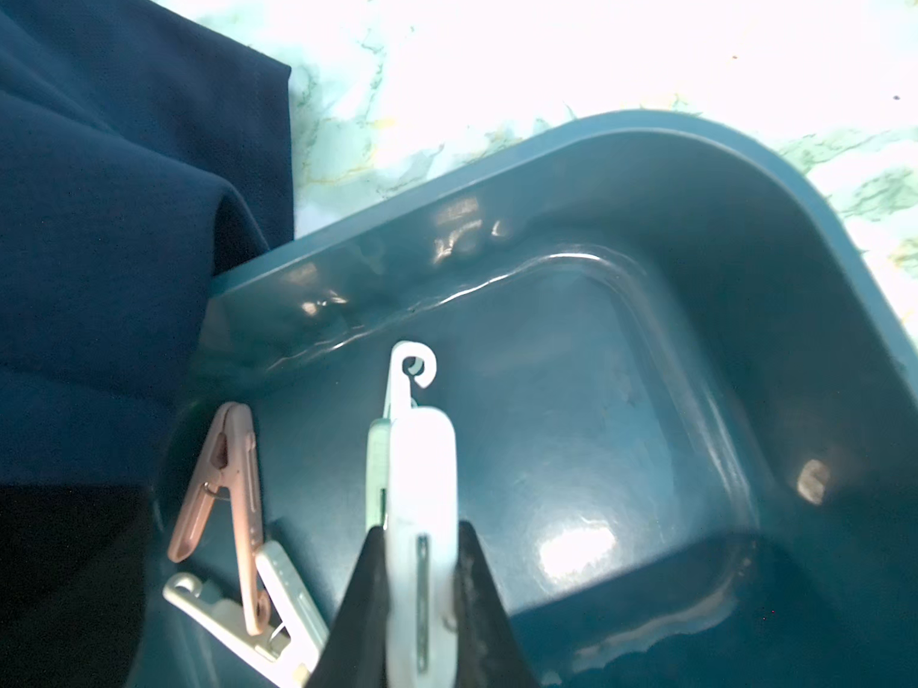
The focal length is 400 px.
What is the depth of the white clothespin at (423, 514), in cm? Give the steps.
Physical size ≈ 1.4 cm
Edge pixels: (386, 514), (457, 514)
Apparent size = 457 − 386 = 71 px
Depth = focal length × physical size / apparent size = 400 × 1.4 / 71 = 7.9 cm
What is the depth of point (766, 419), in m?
0.134
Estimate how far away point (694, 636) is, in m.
0.136
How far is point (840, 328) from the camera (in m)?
0.099
